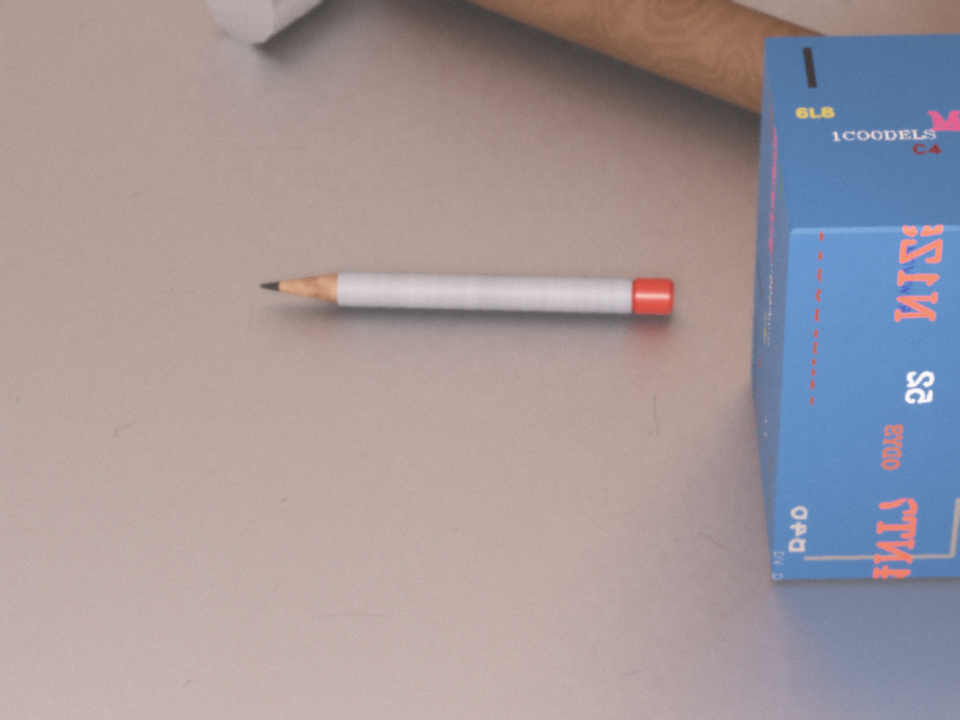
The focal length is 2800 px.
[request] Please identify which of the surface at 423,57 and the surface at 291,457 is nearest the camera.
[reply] The surface at 291,457.
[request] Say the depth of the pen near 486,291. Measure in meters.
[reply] 0.670 m.
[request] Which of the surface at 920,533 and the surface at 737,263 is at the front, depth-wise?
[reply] The surface at 920,533.
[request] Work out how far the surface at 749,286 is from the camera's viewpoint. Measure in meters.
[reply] 0.680 m.
